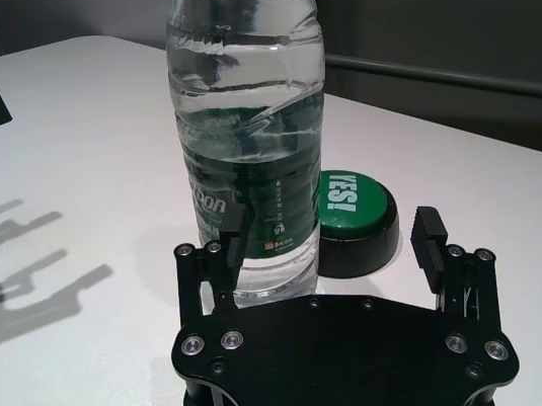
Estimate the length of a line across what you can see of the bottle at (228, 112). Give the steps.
Physical size ~ 5.5 cm
Endpoints: (174, 115), (322, 108)
Apparent size = sqrt((322 - 174)**2 + (115 - 108)**2) = 148 px
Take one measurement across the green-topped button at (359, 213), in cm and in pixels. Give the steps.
Physical size ~ 6.8 cm
Endpoints: (359, 173), (359, 276)
Apparent size = 276 - 173 = 103 px
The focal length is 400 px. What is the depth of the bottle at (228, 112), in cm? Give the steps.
Depth = focal length * physical size / apparent size = 400 * 5.5 / 148 = 14.9 cm
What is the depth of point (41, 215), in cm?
28.8
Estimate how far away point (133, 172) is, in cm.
33.8
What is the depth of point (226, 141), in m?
0.140
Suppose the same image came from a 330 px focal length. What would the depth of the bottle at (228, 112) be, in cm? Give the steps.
Depth = focal length * physical size / apparent size = 330 * 5.5 / 148 = 12.3 cm
